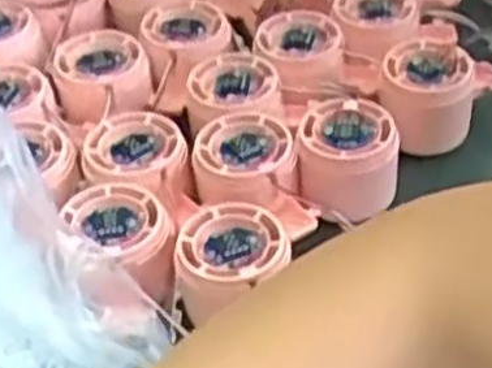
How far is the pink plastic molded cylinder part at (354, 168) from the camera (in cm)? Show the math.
Edges: (349, 97), (349, 222)
Actual size: about 7.2 cm
Size in pixels = 222 - 97 = 125 px
Focal length: about 900 px
Depth = focal length * actual size / size in pixels = 900 * 7.2 / 125 = 51.8 cm
